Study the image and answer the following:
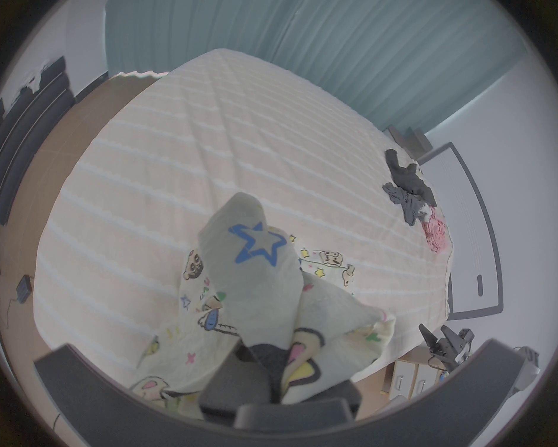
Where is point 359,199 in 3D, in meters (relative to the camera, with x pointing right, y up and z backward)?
(0.279, 0.084, -0.493)

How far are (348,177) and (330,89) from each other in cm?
109.9

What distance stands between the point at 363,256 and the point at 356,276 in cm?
6.7

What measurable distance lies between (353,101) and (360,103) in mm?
70

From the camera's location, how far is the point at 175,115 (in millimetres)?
315

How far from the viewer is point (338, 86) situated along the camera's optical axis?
37.86 inches

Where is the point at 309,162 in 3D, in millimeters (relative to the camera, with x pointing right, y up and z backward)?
(95, 188, -449)

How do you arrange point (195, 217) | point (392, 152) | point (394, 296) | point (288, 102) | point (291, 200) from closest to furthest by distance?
point (195, 217), point (291, 200), point (394, 296), point (288, 102), point (392, 152)

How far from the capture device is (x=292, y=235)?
1.086 feet

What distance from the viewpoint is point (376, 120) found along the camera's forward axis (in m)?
1.20

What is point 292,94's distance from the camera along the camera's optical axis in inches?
23.52

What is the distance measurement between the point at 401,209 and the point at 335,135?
0.48 m

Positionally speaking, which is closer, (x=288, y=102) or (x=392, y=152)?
(x=288, y=102)

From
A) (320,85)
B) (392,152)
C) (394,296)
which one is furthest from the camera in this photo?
(320,85)

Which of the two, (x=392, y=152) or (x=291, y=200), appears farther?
(x=392, y=152)

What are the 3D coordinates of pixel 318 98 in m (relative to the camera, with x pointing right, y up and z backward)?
(0.227, 0.715, -0.706)

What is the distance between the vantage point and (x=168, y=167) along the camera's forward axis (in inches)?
10.67

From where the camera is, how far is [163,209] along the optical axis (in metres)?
0.24

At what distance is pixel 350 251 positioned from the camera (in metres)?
0.39

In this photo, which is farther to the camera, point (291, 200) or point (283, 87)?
point (283, 87)

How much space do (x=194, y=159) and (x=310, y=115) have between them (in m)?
0.54

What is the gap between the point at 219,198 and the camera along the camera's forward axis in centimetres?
29.4

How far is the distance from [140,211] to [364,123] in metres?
1.27
